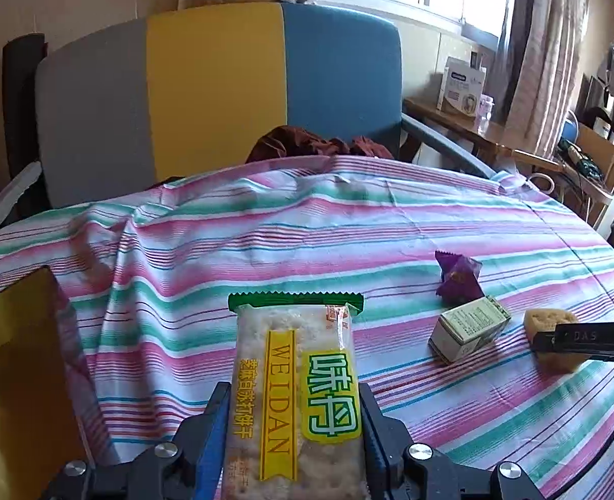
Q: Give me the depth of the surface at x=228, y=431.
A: 8.6 cm
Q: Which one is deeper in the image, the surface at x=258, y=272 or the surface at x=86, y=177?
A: the surface at x=86, y=177
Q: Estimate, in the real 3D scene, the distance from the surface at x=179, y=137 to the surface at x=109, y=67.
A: 32.0 cm
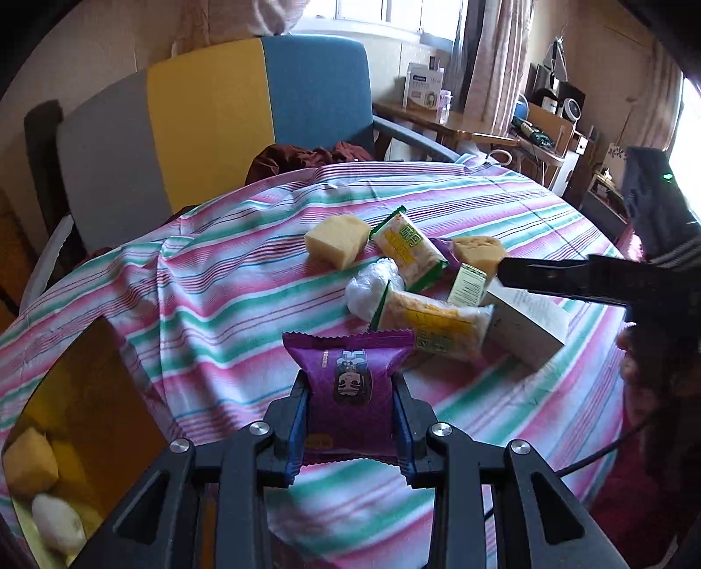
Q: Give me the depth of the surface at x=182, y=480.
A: 5.1 cm
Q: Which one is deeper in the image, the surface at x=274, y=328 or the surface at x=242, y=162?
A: the surface at x=242, y=162
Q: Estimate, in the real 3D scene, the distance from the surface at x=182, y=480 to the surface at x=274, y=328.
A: 19.5 cm
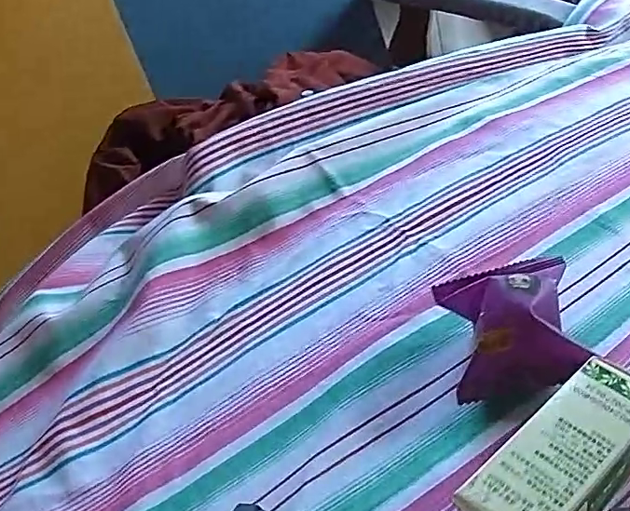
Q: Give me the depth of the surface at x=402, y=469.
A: 19.3 cm
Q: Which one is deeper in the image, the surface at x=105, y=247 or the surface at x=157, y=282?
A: the surface at x=105, y=247
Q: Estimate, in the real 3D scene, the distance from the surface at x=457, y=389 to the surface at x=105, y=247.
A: 25.4 cm
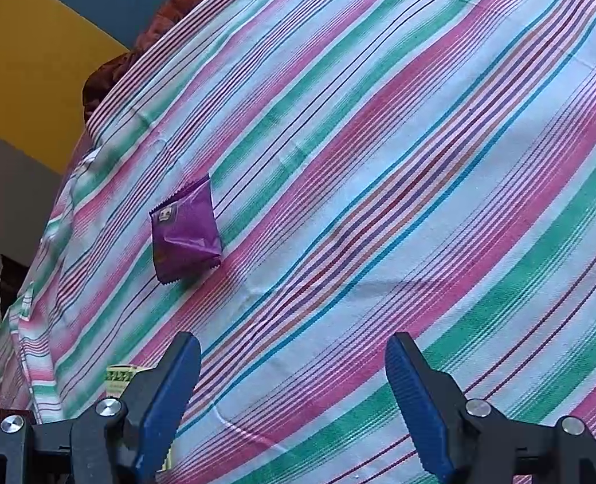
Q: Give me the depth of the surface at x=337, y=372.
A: 15.5 cm
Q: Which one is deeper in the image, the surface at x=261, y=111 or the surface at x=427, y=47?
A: the surface at x=261, y=111
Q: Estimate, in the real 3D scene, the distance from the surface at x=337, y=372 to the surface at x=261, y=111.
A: 17.7 cm
